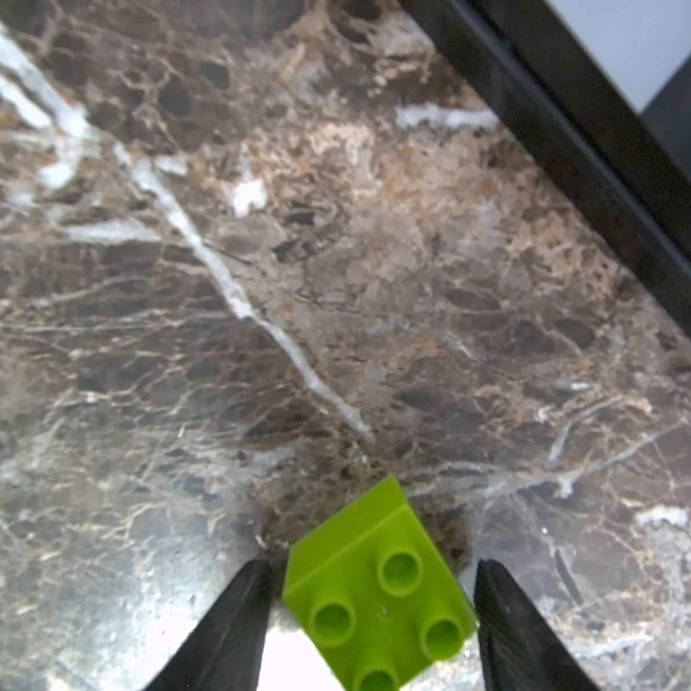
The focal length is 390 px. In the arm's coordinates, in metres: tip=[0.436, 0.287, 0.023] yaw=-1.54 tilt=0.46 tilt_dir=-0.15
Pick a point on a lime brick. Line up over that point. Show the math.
Lime brick: at (378, 593)
Spot straight below the gripper: (371, 576)
Gap right in the image ≈ 0.001 m
Gap up in the image ≈ 0.003 m
Image right, in the arm's axes = (cos(yaw), sin(yaw)) = (cos(-1.54), sin(-1.54)) = (0.031, -1.000)
Image up, in the arm's axes = (-sin(yaw), cos(yaw)) = (1.000, 0.031)
Move = gap right × image right + gap up × image up = 0.001 × (0.031, -1.000) + 0.003 × (1.000, 0.031) = (0.003, -0.001) m
Target = tip + move = (0.436, 0.287) + (0.003, -0.001) = (0.439, 0.286) m
Distance to move = √(0.003² + (-0.001)²) = 0.003 m
Lined up before the move (within 0.02 m)? 0.003 < 0.02, so yes
